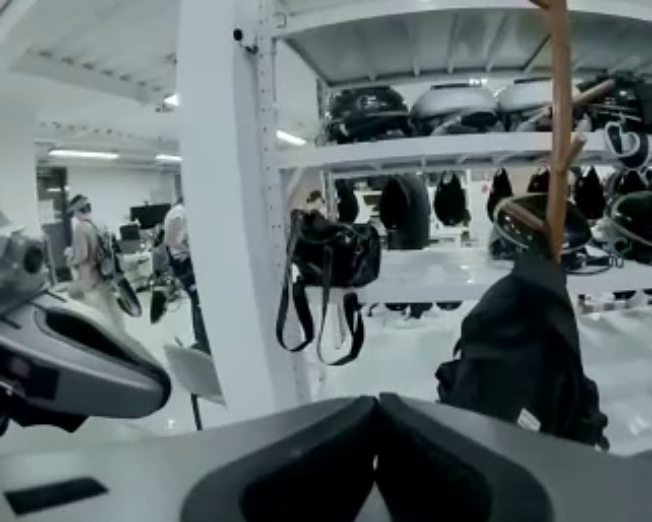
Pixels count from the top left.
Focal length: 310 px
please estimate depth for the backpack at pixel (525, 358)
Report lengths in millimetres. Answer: Around 425 millimetres.
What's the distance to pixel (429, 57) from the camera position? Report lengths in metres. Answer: Around 1.07 metres.
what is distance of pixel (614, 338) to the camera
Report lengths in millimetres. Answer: Around 980 millimetres.
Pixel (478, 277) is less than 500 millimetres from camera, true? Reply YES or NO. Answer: NO.
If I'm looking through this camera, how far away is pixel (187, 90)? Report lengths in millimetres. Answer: Around 863 millimetres.
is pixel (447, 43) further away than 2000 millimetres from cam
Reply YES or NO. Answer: NO.
